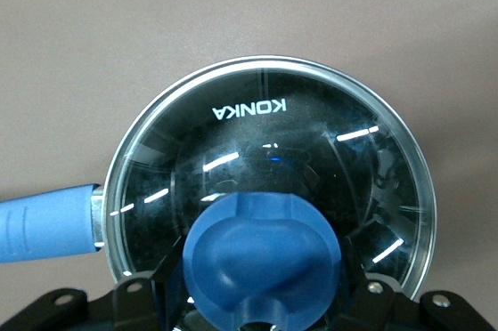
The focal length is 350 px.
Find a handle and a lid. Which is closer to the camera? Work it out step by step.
Handle: at (45, 224), depth: about 20.8 cm
Lid: at (253, 124), depth: about 16.7 cm
Compare the depths: 16.7 < 20.8
Answer: lid
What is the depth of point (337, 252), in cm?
13.2
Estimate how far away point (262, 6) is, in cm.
25.2
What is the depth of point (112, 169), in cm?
16.9
